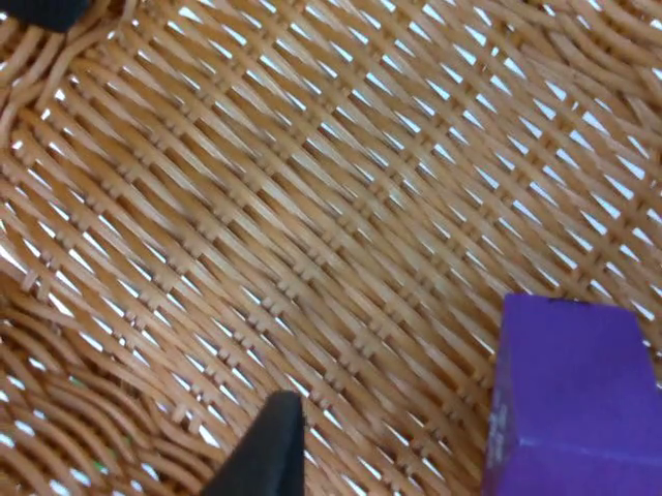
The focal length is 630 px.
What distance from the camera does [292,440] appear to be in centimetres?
9.6

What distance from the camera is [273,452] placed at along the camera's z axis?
9.0 cm

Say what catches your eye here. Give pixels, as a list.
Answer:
- block (564,404)

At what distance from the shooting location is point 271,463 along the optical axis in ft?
0.284

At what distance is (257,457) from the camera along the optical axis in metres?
0.089

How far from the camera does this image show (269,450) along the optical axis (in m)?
0.091
